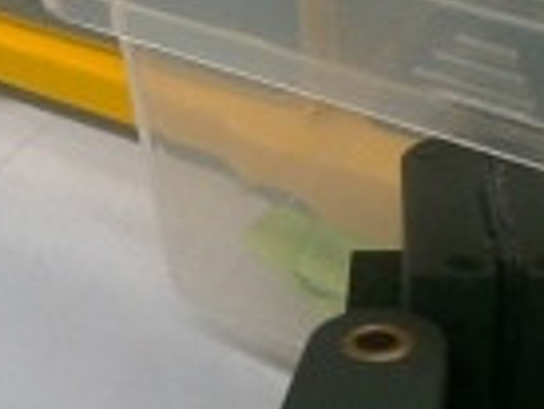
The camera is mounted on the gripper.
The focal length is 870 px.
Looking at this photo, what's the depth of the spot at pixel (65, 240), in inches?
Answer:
8.5 in
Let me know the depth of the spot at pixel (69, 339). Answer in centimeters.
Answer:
19.5 cm
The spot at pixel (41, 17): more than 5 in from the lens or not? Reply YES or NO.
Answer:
YES
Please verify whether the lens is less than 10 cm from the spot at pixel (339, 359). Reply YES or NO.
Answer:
YES
